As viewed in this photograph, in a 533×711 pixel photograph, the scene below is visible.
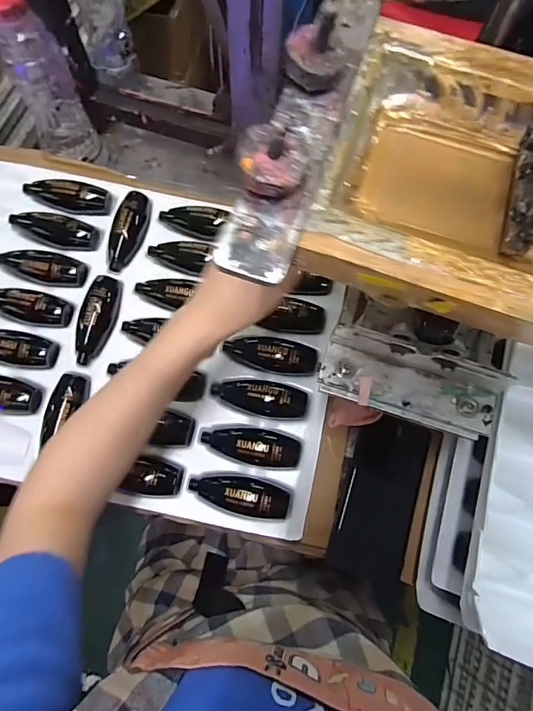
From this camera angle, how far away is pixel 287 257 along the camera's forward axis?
0.651ft

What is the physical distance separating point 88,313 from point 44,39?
299 mm

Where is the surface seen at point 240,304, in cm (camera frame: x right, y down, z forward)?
(-1.8, -3.6, 31.6)

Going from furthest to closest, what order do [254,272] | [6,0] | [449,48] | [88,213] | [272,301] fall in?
1. [88,213]
2. [6,0]
3. [272,301]
4. [449,48]
5. [254,272]

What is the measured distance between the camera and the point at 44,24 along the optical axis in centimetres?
46.8

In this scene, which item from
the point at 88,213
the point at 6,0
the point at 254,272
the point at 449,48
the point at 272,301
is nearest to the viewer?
the point at 254,272

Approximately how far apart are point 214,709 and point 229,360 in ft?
1.02

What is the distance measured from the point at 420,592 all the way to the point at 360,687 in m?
0.17

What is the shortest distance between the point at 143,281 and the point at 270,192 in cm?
36.1

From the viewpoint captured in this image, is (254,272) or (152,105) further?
(152,105)

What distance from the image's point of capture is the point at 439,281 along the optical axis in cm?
20.3

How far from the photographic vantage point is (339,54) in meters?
0.22

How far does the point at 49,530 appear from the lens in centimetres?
31.7

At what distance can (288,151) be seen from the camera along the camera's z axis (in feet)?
0.65

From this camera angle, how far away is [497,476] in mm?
344

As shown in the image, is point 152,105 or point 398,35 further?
point 152,105

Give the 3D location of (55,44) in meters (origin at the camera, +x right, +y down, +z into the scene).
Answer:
(-0.233, -0.344, 0.489)

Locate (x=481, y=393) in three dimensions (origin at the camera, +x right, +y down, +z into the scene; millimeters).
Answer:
(173, 31, 356)

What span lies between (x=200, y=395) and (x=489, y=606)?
1.030 feet

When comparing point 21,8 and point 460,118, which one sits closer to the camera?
point 460,118

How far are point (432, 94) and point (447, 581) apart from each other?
1.248 ft

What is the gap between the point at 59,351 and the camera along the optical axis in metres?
0.49

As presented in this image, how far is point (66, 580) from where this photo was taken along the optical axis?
0.28 m
